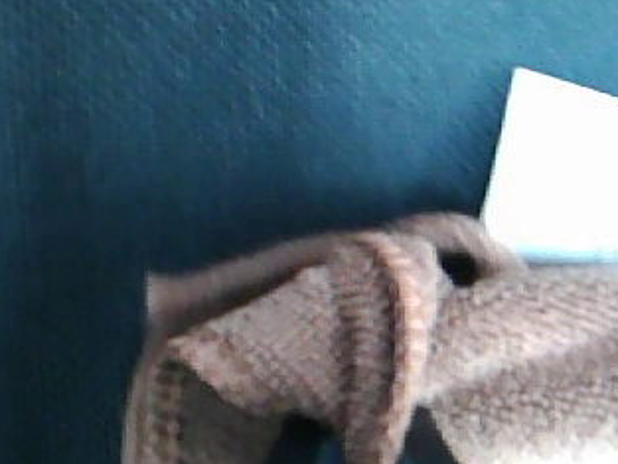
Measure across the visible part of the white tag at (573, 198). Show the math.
True size ≈ 2.7 cm
Opposite edges: (559, 260), (598, 91)
Size in the image = √((598 - 559)² + (260 - 91)²) = 173 px
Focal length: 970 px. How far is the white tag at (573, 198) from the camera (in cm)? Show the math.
Depth = focal length × true size / size in the image = 970 × 2.7 / 173 = 15.1 cm
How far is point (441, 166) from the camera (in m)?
0.150
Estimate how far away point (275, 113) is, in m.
0.142
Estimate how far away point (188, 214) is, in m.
0.140
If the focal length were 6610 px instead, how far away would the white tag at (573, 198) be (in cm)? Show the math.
Depth = focal length × true size / size in the image = 6610 × 2.7 / 173 = 103.2 cm
